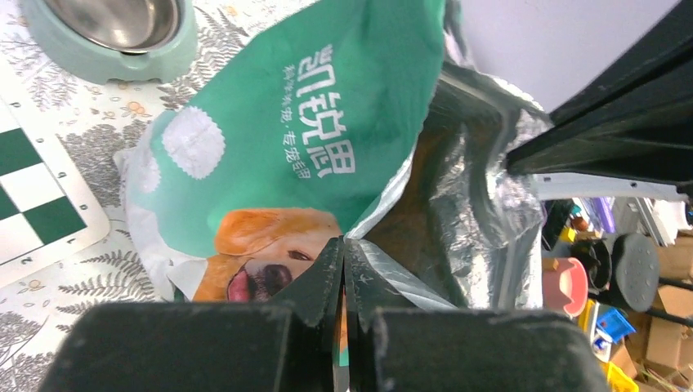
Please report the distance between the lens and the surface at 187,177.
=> 20.8 centimetres
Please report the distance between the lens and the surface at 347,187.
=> 16.2 centimetres
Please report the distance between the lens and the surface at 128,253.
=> 37.6 centimetres
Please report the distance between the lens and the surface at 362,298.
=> 8.2 centimetres
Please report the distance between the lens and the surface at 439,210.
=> 15.8 centimetres
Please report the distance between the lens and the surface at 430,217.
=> 15.9 centimetres
